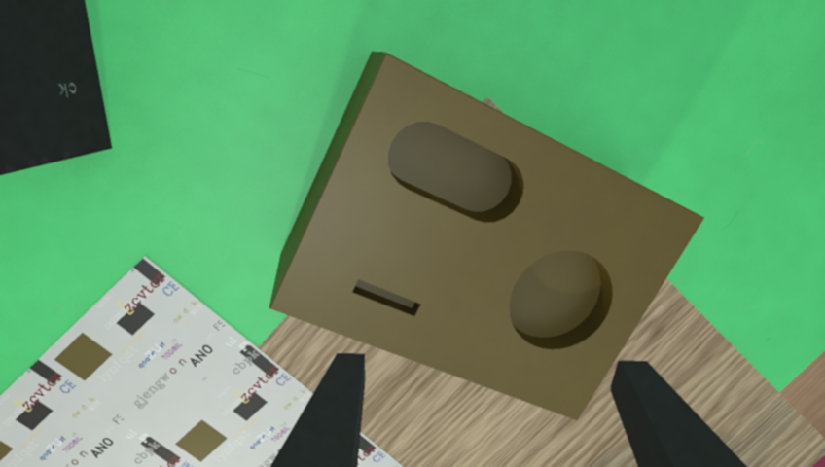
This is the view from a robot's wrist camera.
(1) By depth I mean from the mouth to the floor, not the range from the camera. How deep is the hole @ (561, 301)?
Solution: 9 millimetres.
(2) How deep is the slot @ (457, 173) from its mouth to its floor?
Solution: 13 millimetres.
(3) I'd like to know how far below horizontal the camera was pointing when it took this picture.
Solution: 70 degrees.
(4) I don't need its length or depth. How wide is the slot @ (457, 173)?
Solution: 22 millimetres.
